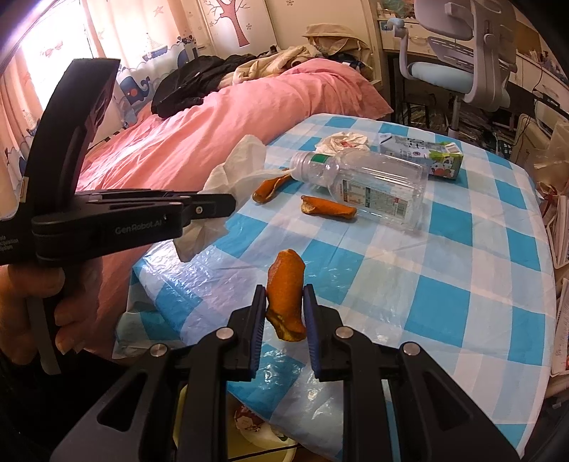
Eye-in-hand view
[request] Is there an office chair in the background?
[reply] Yes, there is a grey office chair at the back of the room.
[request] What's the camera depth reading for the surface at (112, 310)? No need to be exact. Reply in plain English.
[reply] The distance from the camera to the surface at (112, 310) is 24 cm.
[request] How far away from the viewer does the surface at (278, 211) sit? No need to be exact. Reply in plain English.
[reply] The camera is separated from the surface at (278, 211) by 26 cm.
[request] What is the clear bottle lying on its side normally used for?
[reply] It is normally used for holding liquid, such as a drink.
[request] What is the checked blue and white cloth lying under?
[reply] The cloth is under several items, including a clear bottle and some orange-brown pieces.
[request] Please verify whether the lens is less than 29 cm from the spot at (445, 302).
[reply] Yes.
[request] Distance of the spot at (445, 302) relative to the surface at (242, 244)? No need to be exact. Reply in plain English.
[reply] A string stretched from the surface at (242, 244) to the spot at (445, 302) would measure 21 cm.
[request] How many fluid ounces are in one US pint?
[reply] 16 US fluid ounces
